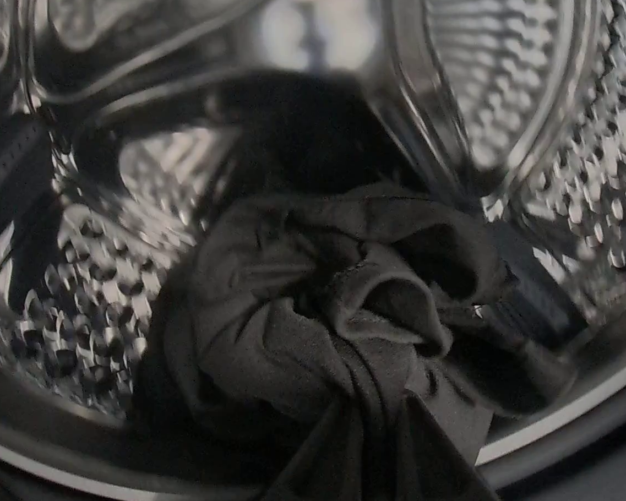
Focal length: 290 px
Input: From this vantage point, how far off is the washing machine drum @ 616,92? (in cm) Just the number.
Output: 14.0
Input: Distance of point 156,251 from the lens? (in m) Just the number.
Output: 0.278
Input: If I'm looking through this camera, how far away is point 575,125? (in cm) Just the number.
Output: 18.7
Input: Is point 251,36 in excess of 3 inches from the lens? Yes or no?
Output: yes
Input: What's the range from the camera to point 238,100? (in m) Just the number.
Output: 0.200
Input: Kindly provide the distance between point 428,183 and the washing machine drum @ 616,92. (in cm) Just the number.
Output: 20.2
